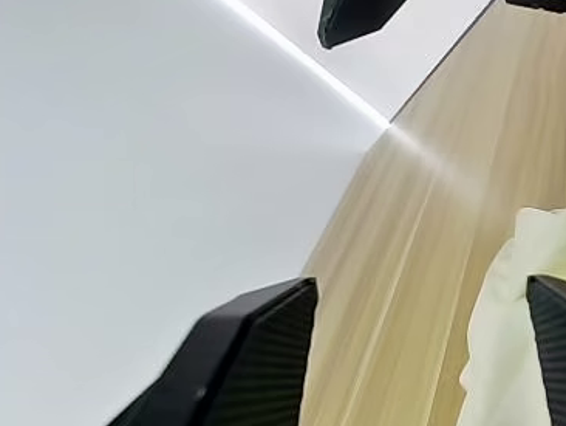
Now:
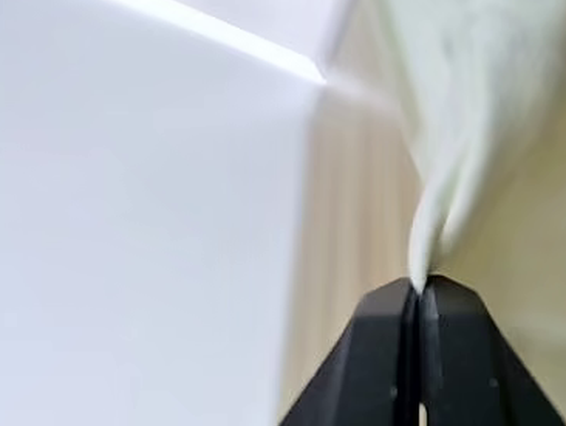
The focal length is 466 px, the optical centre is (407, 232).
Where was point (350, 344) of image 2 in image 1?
on the gripper
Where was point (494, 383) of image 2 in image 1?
on the gripper
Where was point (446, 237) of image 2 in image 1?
moved
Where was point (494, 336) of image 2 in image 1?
on the gripper
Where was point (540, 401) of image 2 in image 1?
on the gripper
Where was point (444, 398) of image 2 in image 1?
on the gripper
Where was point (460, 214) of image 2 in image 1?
moved
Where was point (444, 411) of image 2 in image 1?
on the gripper
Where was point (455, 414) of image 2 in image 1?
on the gripper
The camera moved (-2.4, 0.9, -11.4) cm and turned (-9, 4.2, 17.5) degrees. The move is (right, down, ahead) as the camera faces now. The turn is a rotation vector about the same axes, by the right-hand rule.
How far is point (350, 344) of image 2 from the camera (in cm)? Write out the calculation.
In image 1: it moves with the camera, so can't triangulate
Depth by eye ≈ 7.2 cm
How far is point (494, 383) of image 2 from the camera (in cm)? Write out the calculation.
In image 1: it moves with the camera, so can't triangulate
Depth by eye ≈ 6.5 cm
